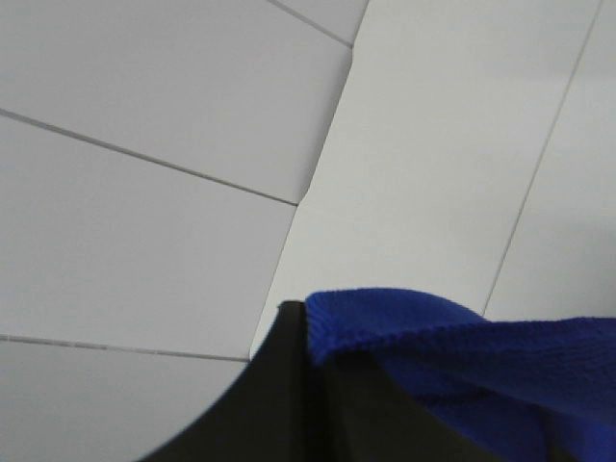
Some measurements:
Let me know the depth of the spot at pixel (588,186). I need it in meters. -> about 0.60 m
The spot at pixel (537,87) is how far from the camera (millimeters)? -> about 691 mm
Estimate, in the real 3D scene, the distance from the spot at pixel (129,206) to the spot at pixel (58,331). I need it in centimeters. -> about 25 cm
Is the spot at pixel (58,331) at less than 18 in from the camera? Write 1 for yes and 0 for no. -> 0
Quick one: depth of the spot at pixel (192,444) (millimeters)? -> about 62 mm
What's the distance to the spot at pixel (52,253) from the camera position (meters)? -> about 0.83 m
